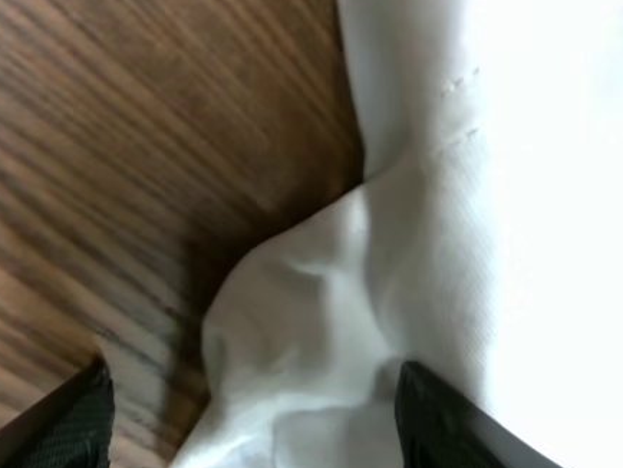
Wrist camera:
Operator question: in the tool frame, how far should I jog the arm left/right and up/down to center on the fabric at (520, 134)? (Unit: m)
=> Right by 0.053 meters and up by 0.047 meters
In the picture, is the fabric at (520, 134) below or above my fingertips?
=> Above
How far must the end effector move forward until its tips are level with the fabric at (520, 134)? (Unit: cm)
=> 2.0 centimeters
